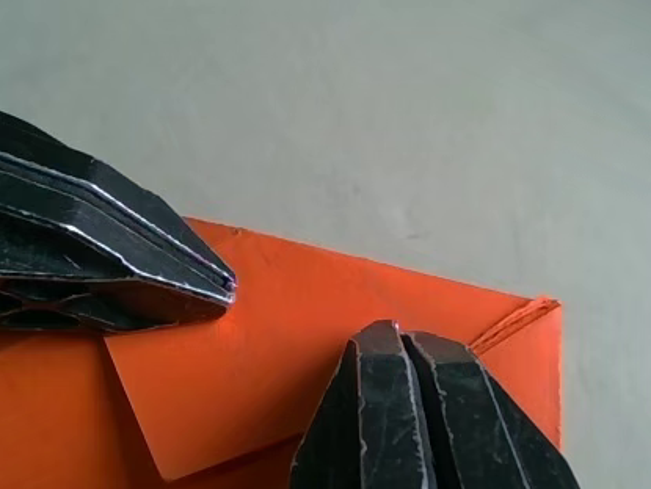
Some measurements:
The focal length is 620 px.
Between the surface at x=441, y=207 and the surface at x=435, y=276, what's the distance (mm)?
18 millimetres

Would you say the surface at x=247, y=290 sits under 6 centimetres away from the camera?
no

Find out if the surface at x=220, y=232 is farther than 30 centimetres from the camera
no

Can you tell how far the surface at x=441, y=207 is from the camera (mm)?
127 millimetres

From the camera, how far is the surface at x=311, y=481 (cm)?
6.4 centimetres

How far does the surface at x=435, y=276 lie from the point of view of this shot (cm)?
11.6 centimetres

